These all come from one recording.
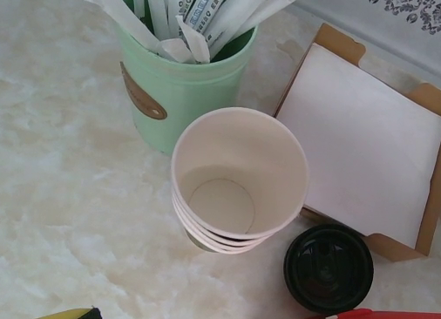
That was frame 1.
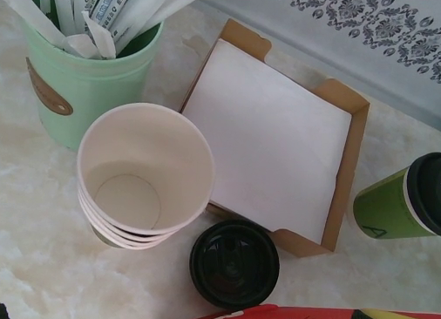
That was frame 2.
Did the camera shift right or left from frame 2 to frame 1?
left
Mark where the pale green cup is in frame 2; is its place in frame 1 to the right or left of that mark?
right
